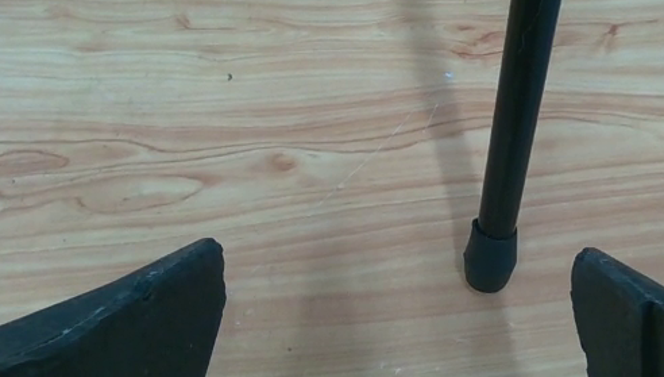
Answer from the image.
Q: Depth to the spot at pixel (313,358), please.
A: It's roughly 20.1 centimeters from the lens.
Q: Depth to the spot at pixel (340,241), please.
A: It's roughly 21.9 centimeters from the lens.
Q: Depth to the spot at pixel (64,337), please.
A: It's roughly 9.6 centimeters from the lens.
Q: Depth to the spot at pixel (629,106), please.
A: It's roughly 24.5 centimeters from the lens.
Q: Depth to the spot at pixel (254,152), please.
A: It's roughly 23.7 centimeters from the lens.
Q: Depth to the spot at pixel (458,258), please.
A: It's roughly 21.5 centimeters from the lens.
